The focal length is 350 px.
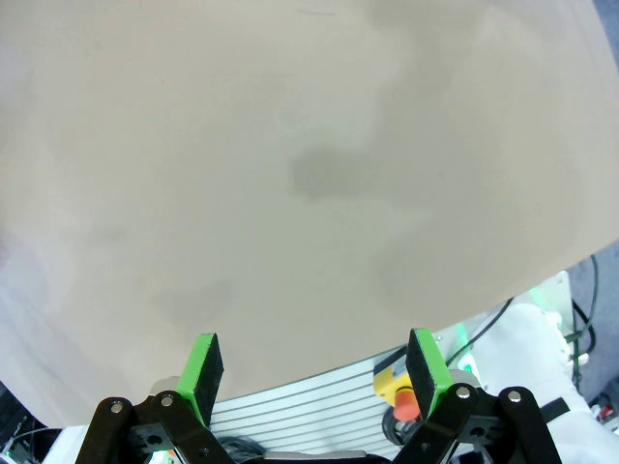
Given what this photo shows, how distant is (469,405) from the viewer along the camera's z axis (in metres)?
0.083

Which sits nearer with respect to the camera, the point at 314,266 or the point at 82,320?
the point at 314,266

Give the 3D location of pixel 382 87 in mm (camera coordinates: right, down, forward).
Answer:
(56, -116, 247)

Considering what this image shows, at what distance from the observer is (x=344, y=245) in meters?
0.308

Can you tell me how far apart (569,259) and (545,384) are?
0.547 feet

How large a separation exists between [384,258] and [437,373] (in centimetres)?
21.3

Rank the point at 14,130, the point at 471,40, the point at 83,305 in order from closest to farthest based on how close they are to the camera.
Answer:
1. the point at 471,40
2. the point at 14,130
3. the point at 83,305

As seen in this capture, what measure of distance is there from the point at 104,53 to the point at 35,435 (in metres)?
3.809

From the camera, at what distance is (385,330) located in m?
0.345

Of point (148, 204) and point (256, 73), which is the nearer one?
point (256, 73)

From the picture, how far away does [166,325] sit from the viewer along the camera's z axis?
1.231ft

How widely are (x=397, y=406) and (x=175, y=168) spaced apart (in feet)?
1.404

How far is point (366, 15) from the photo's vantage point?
0.224m

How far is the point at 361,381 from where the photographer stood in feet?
1.861

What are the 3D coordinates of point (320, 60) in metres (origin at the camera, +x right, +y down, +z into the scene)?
(0.009, -0.135, 0.243)

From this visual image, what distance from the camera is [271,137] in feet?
0.897

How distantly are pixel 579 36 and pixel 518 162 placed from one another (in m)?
0.137

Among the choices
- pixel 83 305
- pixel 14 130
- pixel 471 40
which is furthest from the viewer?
pixel 83 305

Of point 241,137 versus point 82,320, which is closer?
point 241,137

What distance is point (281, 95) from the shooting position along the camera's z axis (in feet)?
0.844

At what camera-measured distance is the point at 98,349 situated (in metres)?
0.417

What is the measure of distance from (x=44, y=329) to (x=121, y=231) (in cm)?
28.0

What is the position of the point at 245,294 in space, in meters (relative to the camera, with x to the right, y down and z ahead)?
(-0.064, 0.055, 0.342)
